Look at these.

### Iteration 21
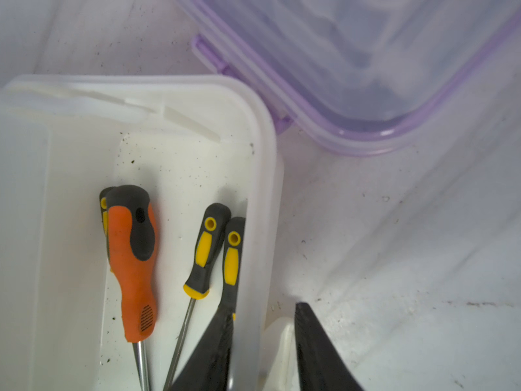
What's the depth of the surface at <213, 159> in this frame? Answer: 15.9 centimetres
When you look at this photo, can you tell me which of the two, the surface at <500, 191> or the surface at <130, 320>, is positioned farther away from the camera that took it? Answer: the surface at <130, 320>
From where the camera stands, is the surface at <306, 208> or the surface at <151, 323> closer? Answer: the surface at <306, 208>
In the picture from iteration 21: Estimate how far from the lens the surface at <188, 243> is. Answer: 16.7 centimetres

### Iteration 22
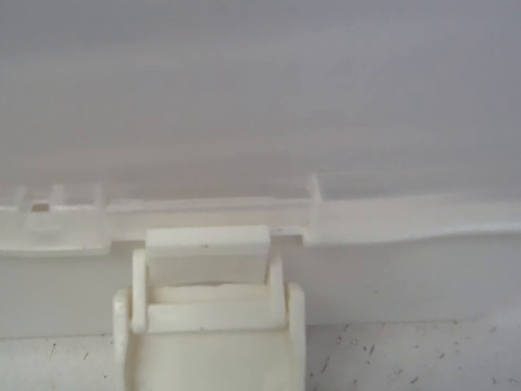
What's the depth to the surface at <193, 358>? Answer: 8.7 centimetres

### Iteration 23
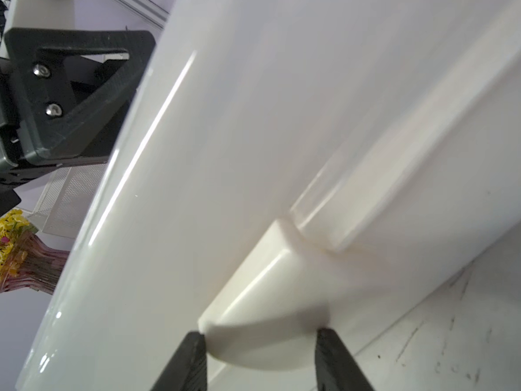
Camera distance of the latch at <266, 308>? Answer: 8.7 centimetres
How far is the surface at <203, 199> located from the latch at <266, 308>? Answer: 3.7 centimetres
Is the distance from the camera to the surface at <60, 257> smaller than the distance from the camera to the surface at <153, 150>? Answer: no

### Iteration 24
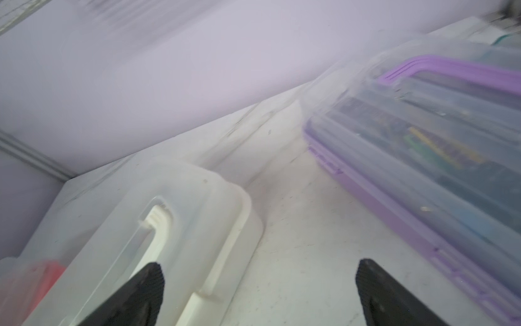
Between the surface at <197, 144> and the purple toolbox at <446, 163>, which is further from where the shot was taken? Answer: the surface at <197, 144>
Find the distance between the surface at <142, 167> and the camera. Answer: 55.3 centimetres
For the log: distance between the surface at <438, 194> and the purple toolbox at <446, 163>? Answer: 2.2 centimetres
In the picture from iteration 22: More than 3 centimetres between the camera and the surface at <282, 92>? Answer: yes
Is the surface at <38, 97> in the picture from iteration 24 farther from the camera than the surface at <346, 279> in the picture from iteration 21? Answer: yes
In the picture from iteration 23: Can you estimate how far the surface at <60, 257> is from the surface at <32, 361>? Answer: 46.3 centimetres
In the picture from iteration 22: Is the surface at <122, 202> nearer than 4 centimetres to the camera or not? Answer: no
